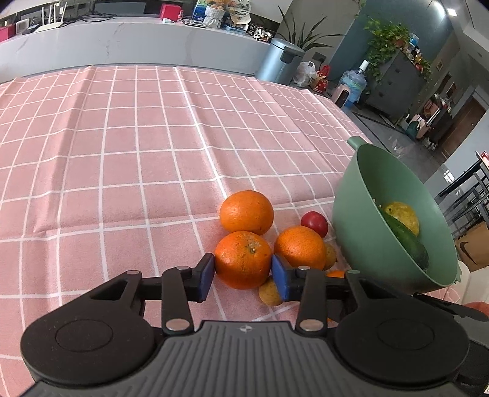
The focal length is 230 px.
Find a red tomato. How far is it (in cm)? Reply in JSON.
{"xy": [313, 219], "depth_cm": 21.8}
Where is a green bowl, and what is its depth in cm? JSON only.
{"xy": [374, 174], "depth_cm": 28.2}
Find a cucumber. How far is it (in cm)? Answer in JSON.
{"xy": [406, 237], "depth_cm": 16.5}
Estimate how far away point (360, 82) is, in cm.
187.0
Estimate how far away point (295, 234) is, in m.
0.174
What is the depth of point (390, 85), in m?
2.100
